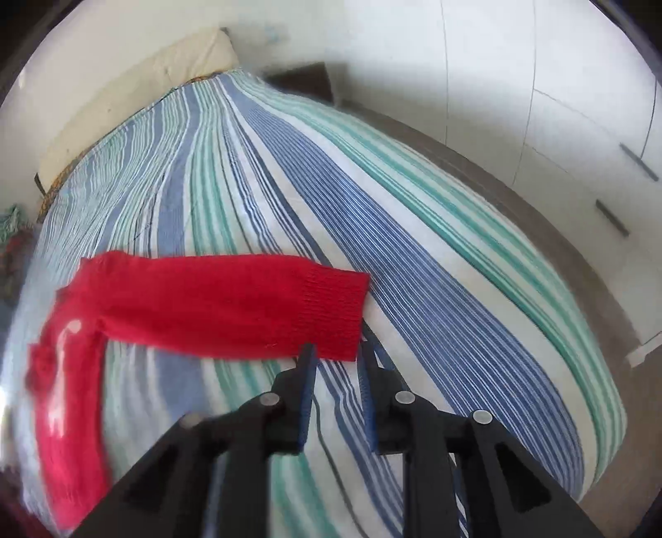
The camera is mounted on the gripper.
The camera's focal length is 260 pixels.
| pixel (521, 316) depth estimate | 13.6 centimeters |
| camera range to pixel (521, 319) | 13.5 centimeters |
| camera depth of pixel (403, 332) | 16.4 centimeters |
